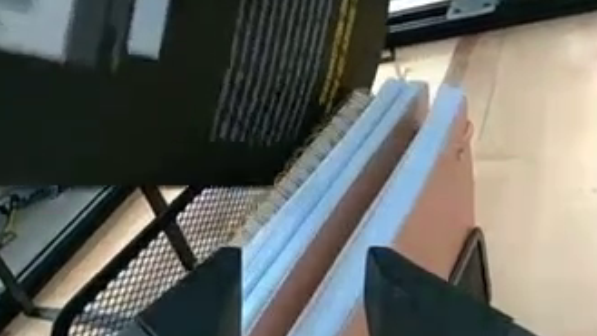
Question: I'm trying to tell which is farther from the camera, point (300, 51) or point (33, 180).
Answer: Point (300, 51).

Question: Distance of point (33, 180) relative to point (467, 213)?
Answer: ~18.3 cm.

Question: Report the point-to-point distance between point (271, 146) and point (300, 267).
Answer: ~7.9 cm.

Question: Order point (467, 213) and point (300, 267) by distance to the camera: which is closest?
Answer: Point (300, 267).

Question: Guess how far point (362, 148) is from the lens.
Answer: ~22.2 cm.

